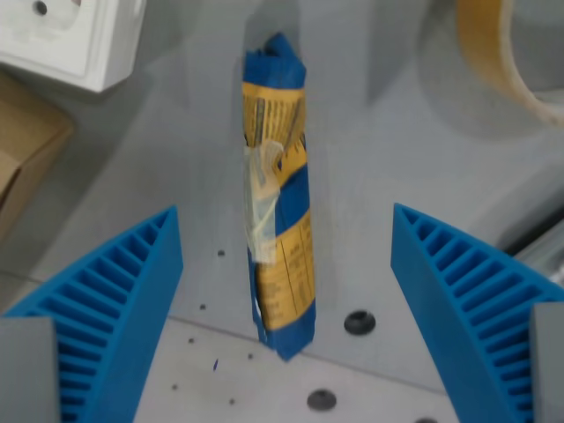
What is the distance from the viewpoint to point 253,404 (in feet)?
1.080

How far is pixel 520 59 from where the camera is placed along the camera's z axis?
245 millimetres

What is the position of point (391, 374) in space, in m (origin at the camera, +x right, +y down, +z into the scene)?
(0.064, 0.094, 0.321)

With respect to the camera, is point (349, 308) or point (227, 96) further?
point (349, 308)

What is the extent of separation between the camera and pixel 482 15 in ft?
0.676

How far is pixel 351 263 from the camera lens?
0.945ft

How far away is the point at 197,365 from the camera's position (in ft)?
1.036

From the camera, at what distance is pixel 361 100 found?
0.823 feet

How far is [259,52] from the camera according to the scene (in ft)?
0.785

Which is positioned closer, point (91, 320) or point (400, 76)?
point (91, 320)

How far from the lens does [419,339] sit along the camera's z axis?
311 mm

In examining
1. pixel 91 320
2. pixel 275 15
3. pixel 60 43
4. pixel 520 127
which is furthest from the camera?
pixel 520 127

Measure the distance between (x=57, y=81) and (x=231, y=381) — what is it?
19.2 centimetres

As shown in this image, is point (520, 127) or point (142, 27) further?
point (520, 127)

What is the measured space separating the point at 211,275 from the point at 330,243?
6.7 centimetres

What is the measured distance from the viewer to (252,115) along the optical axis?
220mm

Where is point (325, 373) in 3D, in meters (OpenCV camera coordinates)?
(0.024, 0.093, 0.320)

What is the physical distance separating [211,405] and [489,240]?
19.1 centimetres

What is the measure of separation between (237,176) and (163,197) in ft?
0.130

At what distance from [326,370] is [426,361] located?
6.0 cm

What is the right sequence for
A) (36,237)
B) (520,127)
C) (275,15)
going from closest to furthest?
(275,15) → (520,127) → (36,237)

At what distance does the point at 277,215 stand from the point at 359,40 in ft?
0.283

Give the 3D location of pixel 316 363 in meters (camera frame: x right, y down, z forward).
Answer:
(0.019, 0.087, 0.317)
